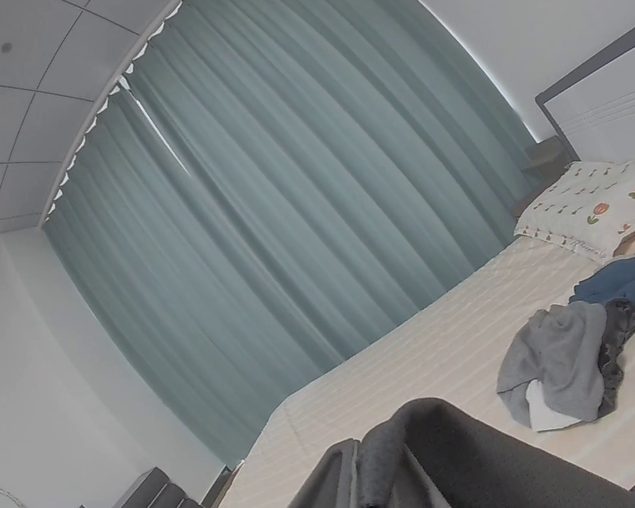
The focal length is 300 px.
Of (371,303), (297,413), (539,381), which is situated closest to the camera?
(539,381)

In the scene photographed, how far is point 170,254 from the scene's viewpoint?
207.0 centimetres

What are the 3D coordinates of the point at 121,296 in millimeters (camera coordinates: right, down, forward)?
(-1604, 310, 2282)

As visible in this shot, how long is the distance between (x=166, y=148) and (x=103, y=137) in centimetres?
68.7

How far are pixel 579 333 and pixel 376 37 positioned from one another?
1739 millimetres

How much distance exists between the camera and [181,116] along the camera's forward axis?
1.867 m

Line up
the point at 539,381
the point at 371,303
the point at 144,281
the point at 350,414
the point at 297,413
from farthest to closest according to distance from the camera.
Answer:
the point at 144,281 → the point at 371,303 → the point at 297,413 → the point at 350,414 → the point at 539,381

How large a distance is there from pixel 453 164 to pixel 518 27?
75.1cm

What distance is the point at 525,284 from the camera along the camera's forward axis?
2.735 feet

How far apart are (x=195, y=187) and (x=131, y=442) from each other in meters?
2.012

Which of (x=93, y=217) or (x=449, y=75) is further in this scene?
(x=93, y=217)

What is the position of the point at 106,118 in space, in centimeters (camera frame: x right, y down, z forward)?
(-162.7, -104.8, 204.1)

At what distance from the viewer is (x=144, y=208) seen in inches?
81.35

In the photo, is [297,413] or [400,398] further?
[297,413]

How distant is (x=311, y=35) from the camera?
1.575 m

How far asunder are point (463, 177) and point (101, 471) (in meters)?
3.288

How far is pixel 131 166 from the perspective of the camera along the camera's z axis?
203.8 centimetres

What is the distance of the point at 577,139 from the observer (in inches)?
37.81

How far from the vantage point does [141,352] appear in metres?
2.340

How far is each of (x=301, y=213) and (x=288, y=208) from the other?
0.272 ft

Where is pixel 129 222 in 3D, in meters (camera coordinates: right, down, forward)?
(-1.407, -0.253, 2.129)

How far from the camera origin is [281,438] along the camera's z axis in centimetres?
119.2

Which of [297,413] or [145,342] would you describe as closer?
[297,413]
